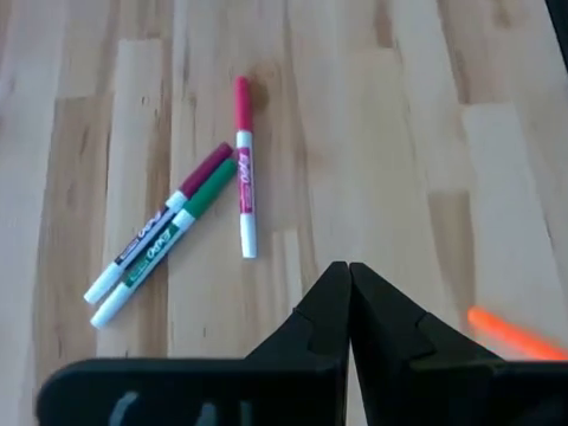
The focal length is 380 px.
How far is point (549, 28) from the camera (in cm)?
31.8
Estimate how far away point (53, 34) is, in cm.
30.4
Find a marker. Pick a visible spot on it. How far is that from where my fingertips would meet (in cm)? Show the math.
Where the fingertips would meet: pixel (354, 283), depth ≈ 11.0 cm
Marker: pixel (107, 279), depth ≈ 24.4 cm
Ahead = object depth - fingertip depth = 24.4 - 11.0 = 13.4 cm
Right of the fingertips ≈ -14.5 cm
Down from the fingertips ≈ 2.1 cm
Total distance = √(ahead² + right² + down²) = √(13.4² + (-14.5)² + 2.1²) = 19.9 cm
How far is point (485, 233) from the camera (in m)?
0.27
